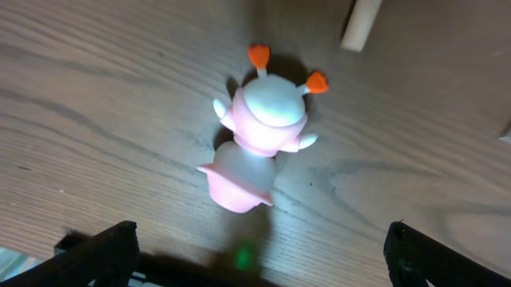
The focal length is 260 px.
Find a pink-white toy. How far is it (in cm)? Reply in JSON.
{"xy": [265, 116], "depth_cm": 16.9}
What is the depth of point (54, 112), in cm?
23.4
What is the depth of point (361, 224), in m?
0.251
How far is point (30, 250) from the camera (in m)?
0.316
